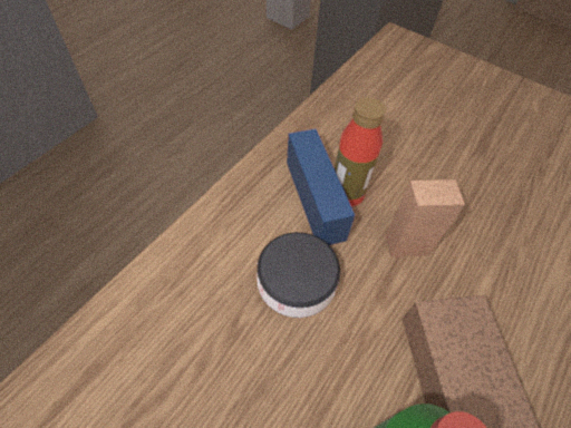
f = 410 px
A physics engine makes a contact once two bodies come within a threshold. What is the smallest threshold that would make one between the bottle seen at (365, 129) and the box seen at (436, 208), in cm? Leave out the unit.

5.0

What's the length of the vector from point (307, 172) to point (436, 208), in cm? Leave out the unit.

14.3

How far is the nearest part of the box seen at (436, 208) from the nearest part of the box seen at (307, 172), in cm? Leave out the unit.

4.7

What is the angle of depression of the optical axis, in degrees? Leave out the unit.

56

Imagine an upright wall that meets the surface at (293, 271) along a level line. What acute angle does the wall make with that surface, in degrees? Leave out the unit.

90

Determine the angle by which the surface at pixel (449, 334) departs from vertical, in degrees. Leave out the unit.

90

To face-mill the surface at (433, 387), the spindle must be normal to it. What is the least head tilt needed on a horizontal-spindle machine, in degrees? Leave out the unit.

0

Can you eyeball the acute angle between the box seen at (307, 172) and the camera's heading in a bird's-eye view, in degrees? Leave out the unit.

19

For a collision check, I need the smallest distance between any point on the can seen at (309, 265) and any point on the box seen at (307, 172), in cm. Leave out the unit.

0.5

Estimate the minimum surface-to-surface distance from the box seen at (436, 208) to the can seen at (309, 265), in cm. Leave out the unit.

6.8

